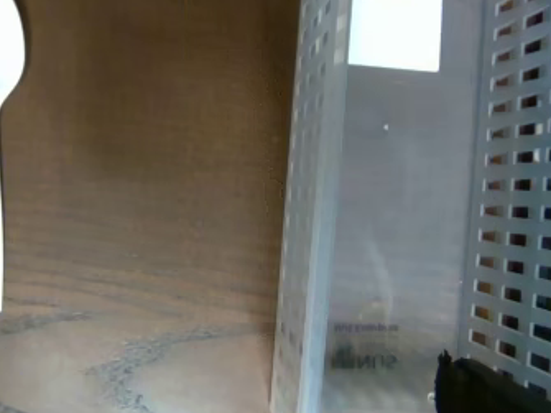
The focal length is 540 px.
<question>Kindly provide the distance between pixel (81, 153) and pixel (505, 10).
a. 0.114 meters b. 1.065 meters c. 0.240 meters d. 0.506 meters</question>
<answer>c</answer>
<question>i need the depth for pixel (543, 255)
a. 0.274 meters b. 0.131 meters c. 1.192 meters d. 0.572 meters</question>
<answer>a</answer>
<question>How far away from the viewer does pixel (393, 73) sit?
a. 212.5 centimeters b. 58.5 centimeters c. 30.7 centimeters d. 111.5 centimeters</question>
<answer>c</answer>
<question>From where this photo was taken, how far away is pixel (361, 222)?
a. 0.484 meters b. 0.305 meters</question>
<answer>b</answer>
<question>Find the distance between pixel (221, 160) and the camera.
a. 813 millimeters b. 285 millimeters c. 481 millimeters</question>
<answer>b</answer>
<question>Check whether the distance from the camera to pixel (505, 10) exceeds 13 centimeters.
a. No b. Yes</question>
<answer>b</answer>
